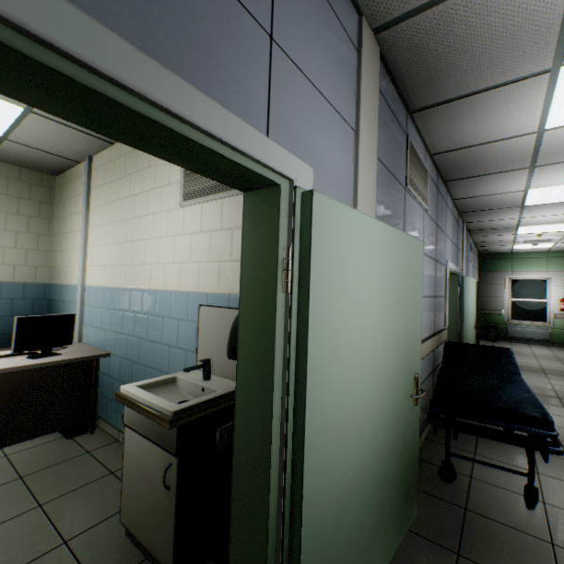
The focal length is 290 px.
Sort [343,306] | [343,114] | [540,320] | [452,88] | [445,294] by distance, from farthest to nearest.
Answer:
[540,320] → [445,294] → [452,88] → [343,114] → [343,306]

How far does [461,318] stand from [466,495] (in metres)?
4.21

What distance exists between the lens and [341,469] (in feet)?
4.43

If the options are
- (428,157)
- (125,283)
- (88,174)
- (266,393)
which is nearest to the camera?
(266,393)

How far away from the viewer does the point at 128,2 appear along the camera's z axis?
682 millimetres

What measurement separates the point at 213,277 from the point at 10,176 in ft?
13.6

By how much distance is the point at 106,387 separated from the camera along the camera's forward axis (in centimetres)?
337

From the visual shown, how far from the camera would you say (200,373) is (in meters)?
2.26

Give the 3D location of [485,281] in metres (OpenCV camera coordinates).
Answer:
(7.83, -0.02, 11.34)

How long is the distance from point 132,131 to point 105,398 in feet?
11.5

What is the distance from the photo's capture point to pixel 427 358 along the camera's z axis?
357 cm

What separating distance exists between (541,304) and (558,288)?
0.71m

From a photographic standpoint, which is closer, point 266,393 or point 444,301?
point 266,393

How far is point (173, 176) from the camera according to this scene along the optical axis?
2.74 meters

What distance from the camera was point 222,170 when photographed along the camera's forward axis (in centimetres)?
104

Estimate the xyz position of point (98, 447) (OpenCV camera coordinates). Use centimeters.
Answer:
(-184, 165, 297)

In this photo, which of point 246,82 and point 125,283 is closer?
point 246,82

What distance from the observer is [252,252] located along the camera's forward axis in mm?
1230

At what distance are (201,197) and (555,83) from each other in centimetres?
290

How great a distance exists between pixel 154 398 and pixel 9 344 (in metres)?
4.09

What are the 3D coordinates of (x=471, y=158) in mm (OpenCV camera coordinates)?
(2271, -1477, 3516)

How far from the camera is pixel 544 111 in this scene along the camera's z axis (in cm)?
259

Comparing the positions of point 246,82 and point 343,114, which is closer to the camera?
point 246,82
